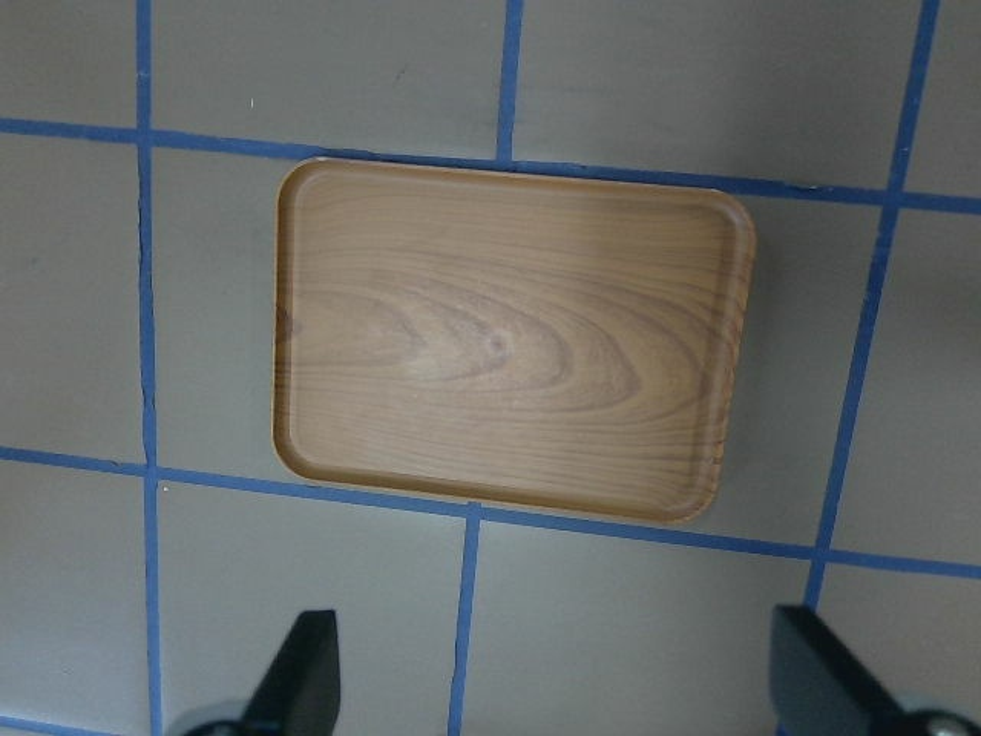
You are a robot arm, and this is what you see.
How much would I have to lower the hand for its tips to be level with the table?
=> 32.5 cm.
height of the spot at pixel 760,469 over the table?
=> 0.0 cm.
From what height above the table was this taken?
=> 47.0 cm.
